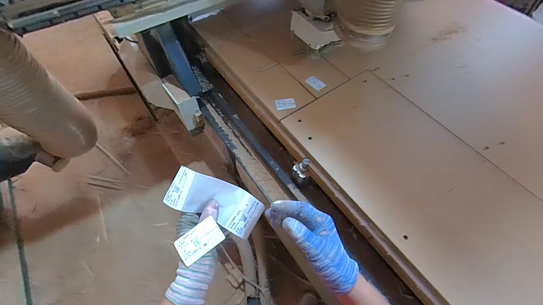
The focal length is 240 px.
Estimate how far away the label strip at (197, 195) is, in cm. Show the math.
Opposite edges: (171, 182), (258, 220)
Actual size: about 14.4 cm
Apparent size = sqrt((258 - 171)^2 + (220 - 182)^2) = 95 px
Depth = focal length * actual size / apparent size = 240 * 14.4 / 95 = 36.4 cm
